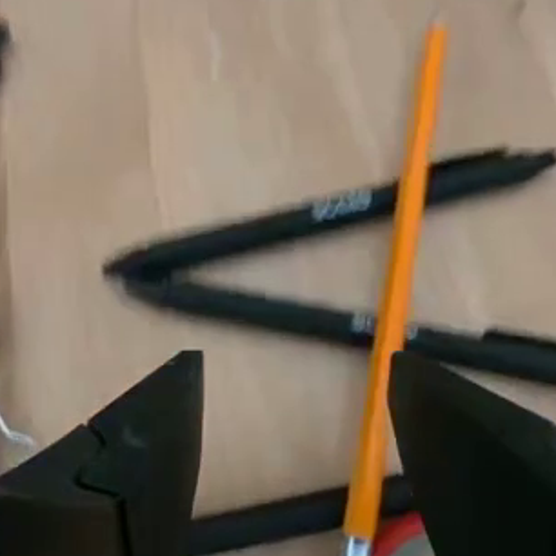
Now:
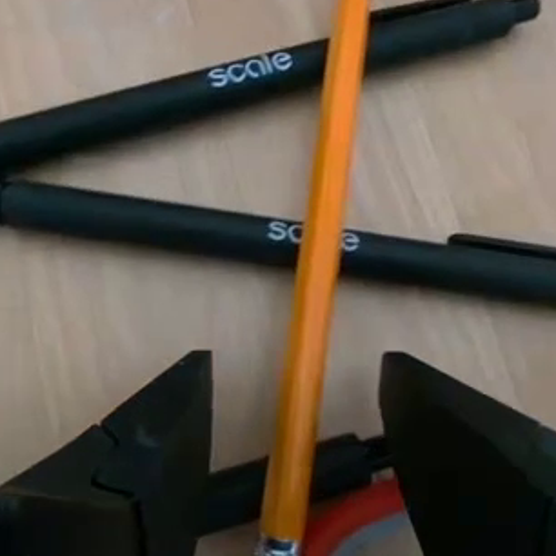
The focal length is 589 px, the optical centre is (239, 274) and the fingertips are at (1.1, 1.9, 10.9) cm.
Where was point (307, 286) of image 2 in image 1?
[380, 361]
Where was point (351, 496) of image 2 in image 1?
[398, 520]
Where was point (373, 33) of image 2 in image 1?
[431, 179]
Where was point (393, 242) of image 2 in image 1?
[444, 333]
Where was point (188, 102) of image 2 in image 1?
[297, 225]
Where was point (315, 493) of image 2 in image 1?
[382, 511]
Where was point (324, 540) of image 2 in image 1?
[384, 550]
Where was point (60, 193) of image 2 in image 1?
[207, 288]
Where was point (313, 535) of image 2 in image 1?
[379, 542]
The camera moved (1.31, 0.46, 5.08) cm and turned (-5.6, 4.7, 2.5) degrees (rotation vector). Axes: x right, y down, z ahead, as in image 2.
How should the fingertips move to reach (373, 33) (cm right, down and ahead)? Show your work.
Match in image 1: (431, 179)
Lens distortion: small
Corrected for the turn = (431, 179) rotated by (5.6, -4.7, -2.5) degrees = (377, 114)
Disparity in y = 114 − 33 = 81 px
Pixels from centre = 114 − 274 = -160 px
Depth = (focal length × move down − pixels from centre × move ahead) ÷ disparity = (589 × 0.46 − (-160) × 5.08) ÷ 81 = (270.94 − (-812.8)) ÷ 81 = 1083.74 ÷ 81 = 13.4 cm
Right of the camera = (x − centre x) × depth ÷ focal length = (373 − 239) × 13.4 ÷ 589 = 3.0 cm
Down from the camera = (y − centre y) × depth ÷ focal length = (33 − 274) × 13.4 ÷ 589 = -5.5 cm
From the fingertips = (right, down, depth) − fingertips = (3.0, -5.5, 13.4) − (1.1, 1.9, 10.9) = (1.9, -7.4, 2.5) cm
Between the fingers? no
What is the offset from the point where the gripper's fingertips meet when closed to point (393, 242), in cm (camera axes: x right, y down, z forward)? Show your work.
Match in image 1: (444, 333)
Lens distortion: small
Corrected for the turn = (444, 333) rotated by (5.6, -4.7, -2.5) degrees = (392, 267)
Disparity in y = 267 − 242 = 25 px
Pixels from centre = 267 − 274 = -7 px
Depth = (focal length × move down − pixels from centre × move ahead) ÷ disparity = (589 × 0.46 − (-7) × 5.08) ÷ 25 = (270.94 − (-35.56)) ÷ 25 = 306.5 ÷ 25 = 12.3 cm
Right of the camera = (x − centre x) × depth ÷ focal length = (393 − 239) × 12.3 ÷ 589 = 3.2 cm
Down from the camera = (y − centre y) × depth ÷ focal length = (242 − 274) × 12.3 ÷ 589 = -0.7 cm
From the fingertips = (right, down, depth) − fingertips = (3.2, -0.7, 12.3) − (1.1, 1.9, 10.9) = (2.1, -2.6, 1.4) cm
Between the fingers? no
